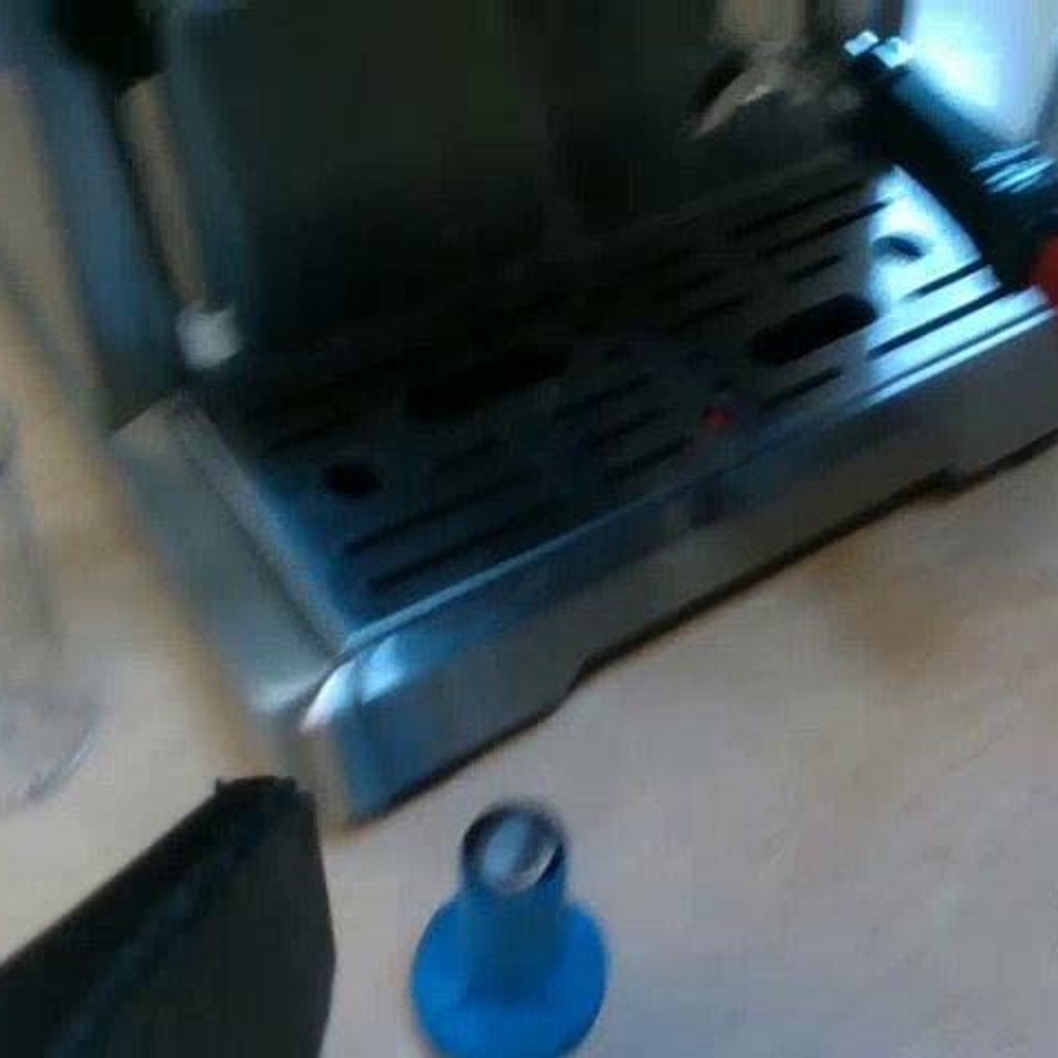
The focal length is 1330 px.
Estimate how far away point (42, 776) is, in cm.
37.9
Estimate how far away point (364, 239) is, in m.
0.416
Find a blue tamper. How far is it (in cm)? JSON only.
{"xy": [508, 937], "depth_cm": 31.1}
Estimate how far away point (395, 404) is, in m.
0.416
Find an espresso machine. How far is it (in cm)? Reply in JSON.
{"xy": [490, 331], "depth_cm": 44.3}
